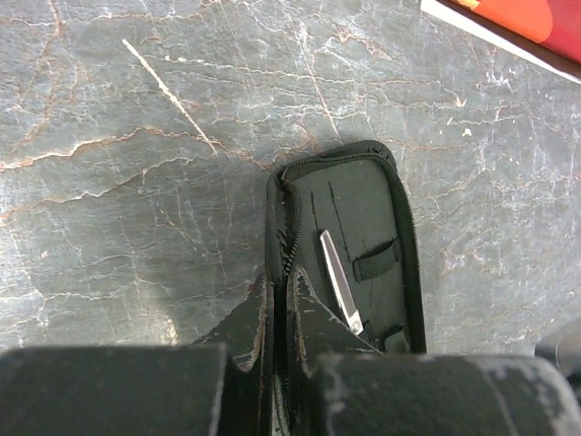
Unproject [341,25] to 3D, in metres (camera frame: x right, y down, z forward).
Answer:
(0.031, -0.120, 0.249)

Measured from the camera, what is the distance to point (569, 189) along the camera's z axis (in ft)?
1.33

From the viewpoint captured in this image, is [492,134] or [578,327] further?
[492,134]

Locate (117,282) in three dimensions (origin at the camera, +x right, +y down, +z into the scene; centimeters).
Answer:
(-8.6, 3.2, 19.6)

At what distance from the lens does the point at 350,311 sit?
257 millimetres

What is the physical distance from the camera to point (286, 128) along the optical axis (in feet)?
0.77

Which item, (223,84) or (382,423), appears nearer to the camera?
(382,423)

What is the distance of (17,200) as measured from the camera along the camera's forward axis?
17.2cm

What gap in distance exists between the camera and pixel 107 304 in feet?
0.64

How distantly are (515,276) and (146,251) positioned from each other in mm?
334

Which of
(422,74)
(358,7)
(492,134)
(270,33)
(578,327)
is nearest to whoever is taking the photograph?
(578,327)

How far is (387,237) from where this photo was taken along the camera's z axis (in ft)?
0.90

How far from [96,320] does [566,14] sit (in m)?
0.44

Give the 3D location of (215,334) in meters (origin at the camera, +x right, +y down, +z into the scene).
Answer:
(-0.016, 0.025, 0.086)

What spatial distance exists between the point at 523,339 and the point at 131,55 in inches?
16.37

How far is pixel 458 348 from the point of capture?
1.110 feet

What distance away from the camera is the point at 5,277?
172 millimetres

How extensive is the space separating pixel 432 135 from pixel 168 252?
0.21 meters

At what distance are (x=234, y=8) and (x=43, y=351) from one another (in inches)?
8.62

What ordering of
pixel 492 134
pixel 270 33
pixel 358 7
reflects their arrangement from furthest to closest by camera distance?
1. pixel 492 134
2. pixel 358 7
3. pixel 270 33

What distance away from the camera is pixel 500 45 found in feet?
1.08

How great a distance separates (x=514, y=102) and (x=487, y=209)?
3.79 inches

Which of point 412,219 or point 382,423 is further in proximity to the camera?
point 412,219
